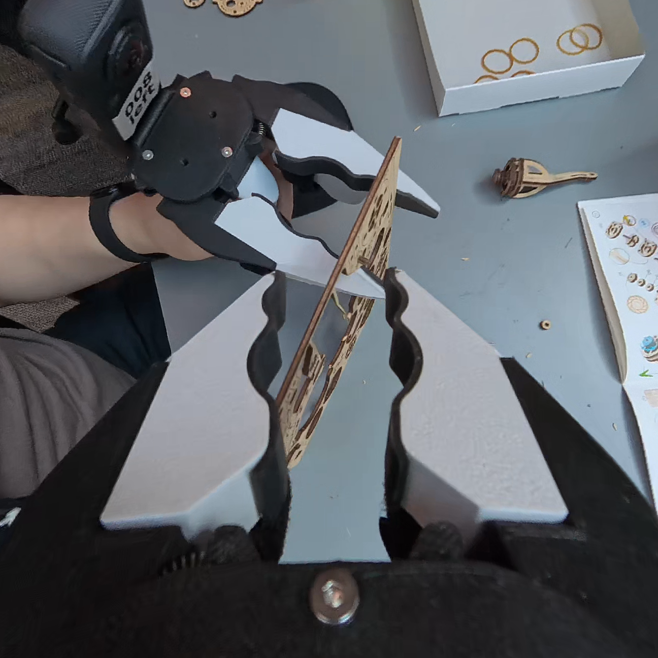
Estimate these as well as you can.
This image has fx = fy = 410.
The point at (159, 370): less than 200mm from camera?
(A) Yes (B) No
Answer: (A)
What margin of depth does the point at (119, 280) have over the point at (575, 194)?
(A) 142mm (B) 283mm
Answer: (A)
From where this photo was taken, how far away is the point at (544, 321)?
(A) 156mm (B) 655mm (C) 320mm
Answer: (C)
farther from camera: the point at (499, 539) or the point at (218, 395)?
(A) the point at (218, 395) (B) the point at (499, 539)
Answer: (A)
Depth estimate for the point at (397, 479), please.
(A) 75mm (B) 44mm
Answer: (A)
